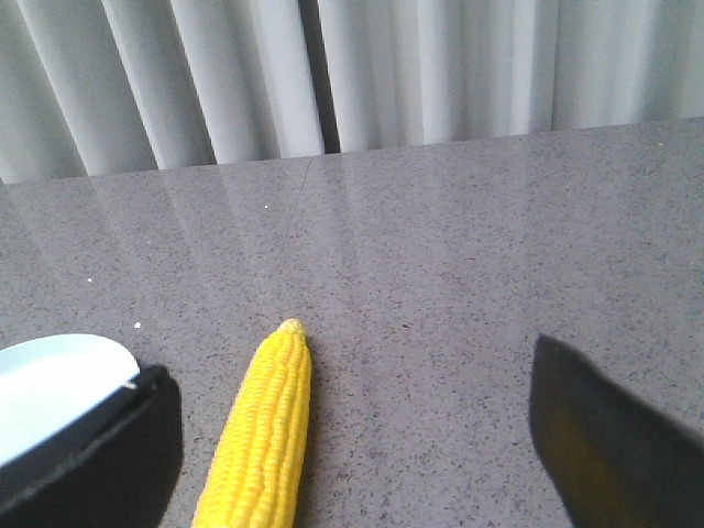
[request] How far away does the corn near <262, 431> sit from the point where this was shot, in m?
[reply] The depth of the corn near <262, 431> is 0.301 m.
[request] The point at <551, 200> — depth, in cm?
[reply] From the viewpoint of this photo, the point at <551, 200> is 55.7 cm away.
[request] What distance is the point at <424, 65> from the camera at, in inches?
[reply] In this image, the depth of the point at <424, 65> is roughly 26.5 in.
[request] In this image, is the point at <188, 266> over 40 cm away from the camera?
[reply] yep
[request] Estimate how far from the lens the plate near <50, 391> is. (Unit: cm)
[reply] From the lens, the plate near <50, 391> is about 41.7 cm away.
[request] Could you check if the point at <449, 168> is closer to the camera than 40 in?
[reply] yep
